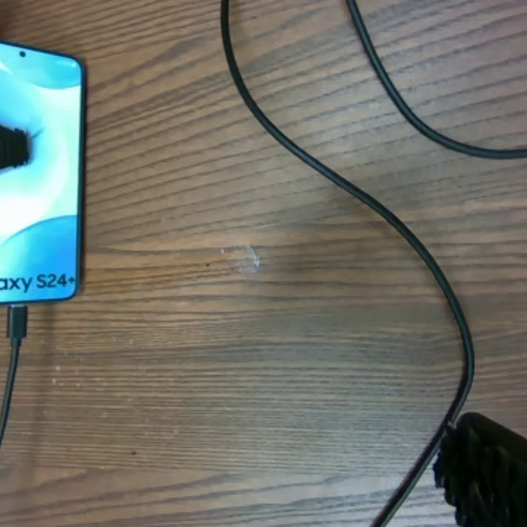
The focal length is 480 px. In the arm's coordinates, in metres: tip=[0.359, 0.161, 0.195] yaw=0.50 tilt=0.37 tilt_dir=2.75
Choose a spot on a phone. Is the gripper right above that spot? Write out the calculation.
Phone: pixel (16, 82)
Spot straight below the gripper: (303, 273)
Error right in the image ≈ -0.174 m
Error up in the image ≈ 0.115 m
Image right, in the arm's axes = (cos(yaw), sin(yaw)) = (cos(0.50), sin(0.50)) = (0.878, 0.479)
Image up, in the arm's axes = (-sin(yaw), cos(yaw)) = (-0.479, 0.878)
Move = error right × image right + error up × image up = -0.174 × (0.878, 0.479) + 0.115 × (-0.479, 0.878) = (-0.208, 0.018) m
Goal = tip + move = (0.359, 0.161) + (-0.208, 0.018) = (0.151, 0.179) m
Length of the move = √((-0.208)² + 0.018²) = 0.209 m
Lined up (within 0.02 m)? 0.209 ≥ 0.02, so no
